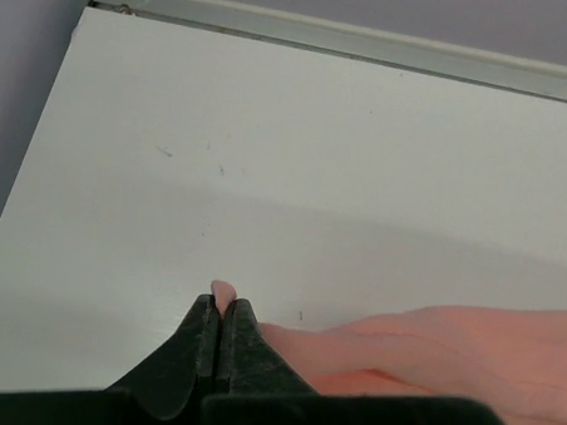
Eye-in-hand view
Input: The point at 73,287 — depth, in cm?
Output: 40.0 centimetres.
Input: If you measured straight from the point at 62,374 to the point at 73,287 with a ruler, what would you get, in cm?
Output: 7.2 centimetres.
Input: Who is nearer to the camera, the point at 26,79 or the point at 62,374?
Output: The point at 62,374.
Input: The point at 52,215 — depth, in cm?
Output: 42.0 centimetres.
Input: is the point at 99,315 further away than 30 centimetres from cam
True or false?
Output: True.
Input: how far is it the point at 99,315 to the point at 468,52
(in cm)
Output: 40.8 centimetres.
